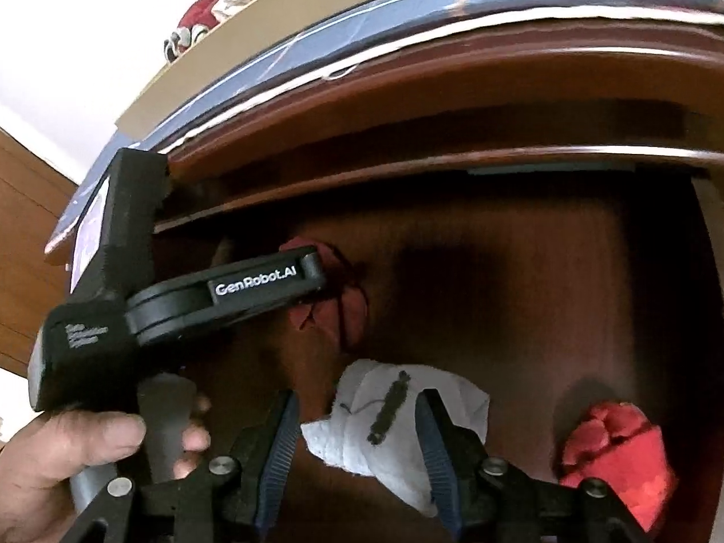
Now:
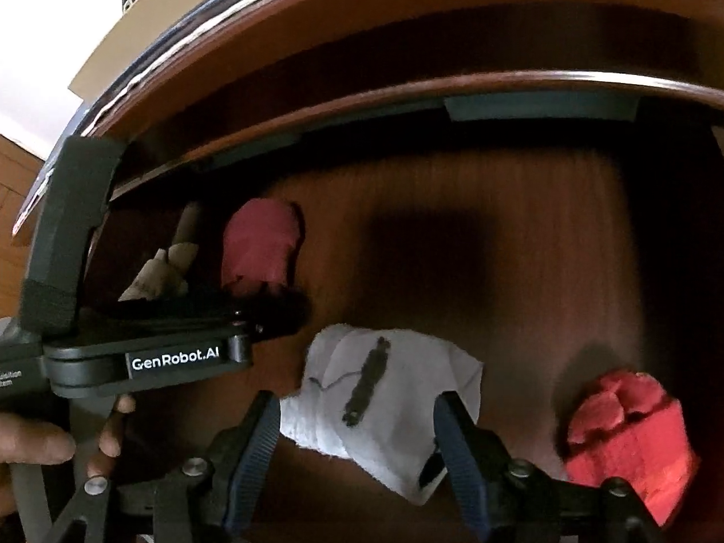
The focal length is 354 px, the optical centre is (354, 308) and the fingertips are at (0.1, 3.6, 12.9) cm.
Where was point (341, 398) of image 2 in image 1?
[366, 421]
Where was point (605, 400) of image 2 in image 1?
[594, 426]
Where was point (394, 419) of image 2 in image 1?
[412, 440]
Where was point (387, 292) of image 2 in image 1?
[410, 330]
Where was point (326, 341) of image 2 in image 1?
[355, 373]
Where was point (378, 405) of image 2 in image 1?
[398, 428]
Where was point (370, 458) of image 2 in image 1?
[390, 474]
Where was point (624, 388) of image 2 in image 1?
[609, 415]
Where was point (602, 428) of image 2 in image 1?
[590, 450]
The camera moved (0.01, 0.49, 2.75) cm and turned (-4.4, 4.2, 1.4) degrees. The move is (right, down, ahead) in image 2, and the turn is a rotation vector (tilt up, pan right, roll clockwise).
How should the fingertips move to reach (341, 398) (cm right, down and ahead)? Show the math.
Match in image 1: (366, 421)
Lens distortion: small
Corrected for the turn = (366, 421) rotated by (4.4, -4.2, -1.4) degrees = (342, 392)
Shift in y = 392 - 398 = -6 px, too small to triangulate
Depth ≈ 17.3 cm
Right of the camera = (x - centre x) × depth / focal length = (341 - 354) × 17.3 / 354 = -0.6 cm
Down from the camera = (y - centre y) × depth / focal length = (398 - 308) × 17.3 / 354 = 4.4 cm
From the fingertips = (right, down, depth) - fingertips = (-0.6, 4.4, 17.3) - (0.1, 3.6, 12.9) = (-0.7, 0.8, 4.4) cm
Between the fingers? no
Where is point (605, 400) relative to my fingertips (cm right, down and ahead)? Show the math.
Match in image 1: (594, 426)
Lens distortion: large, but it mostly cancels out here
Corrected for the turn = (594, 426) rotated by (4.4, -4.2, -1.4) degrees = (556, 387)
Shift in x = 556 - 605 = -49 px
Pixels from centre = 556 - 354 = 202 px
Depth = (focal length × move right - pixels from centre × move ahead) / shift = (354 × 0.01 - 202 × 2.75) / (-49) = (3.54 - 555.5) / (-49) = -551.96 / (-49) = 11.3 cm
Right of the camera ≈ 10.2 cm
Down from the camera ≈ 3.7 cm
From the fingertips = (right, down, depth) - fingertips = (10.2, 3.7, 11.3) - (0.1, 3.6, 12.9) = (10.1, 0.1, -1.6) cm
Between the fingers? no
